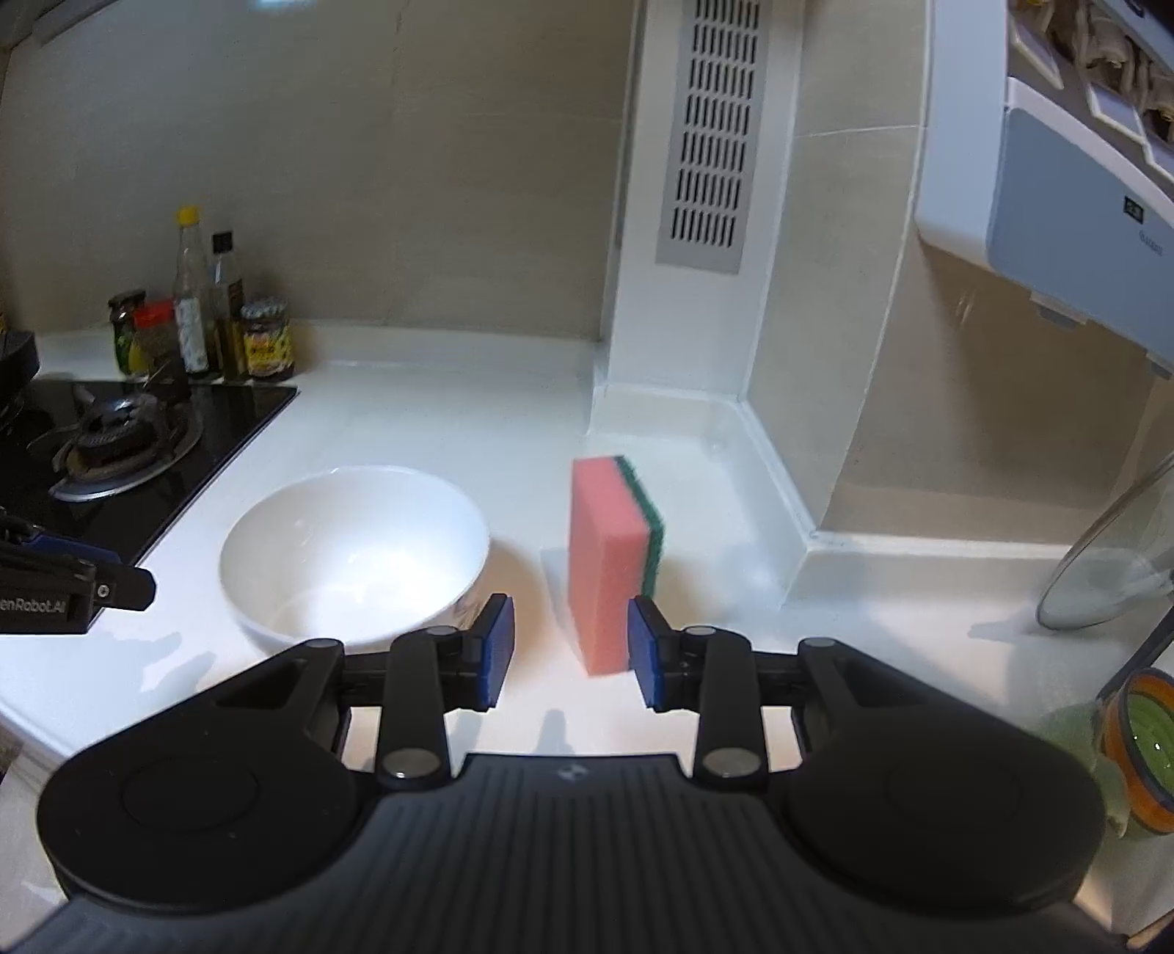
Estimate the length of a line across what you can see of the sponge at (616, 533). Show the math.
True span ≈ 12.6 cm
Opposite edges: (611, 672), (619, 457)
Span in the image = √((619 - 611)² + (672 - 457)²) = 215 px
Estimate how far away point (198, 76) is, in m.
0.469
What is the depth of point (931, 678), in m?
0.309
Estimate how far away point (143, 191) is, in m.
0.546
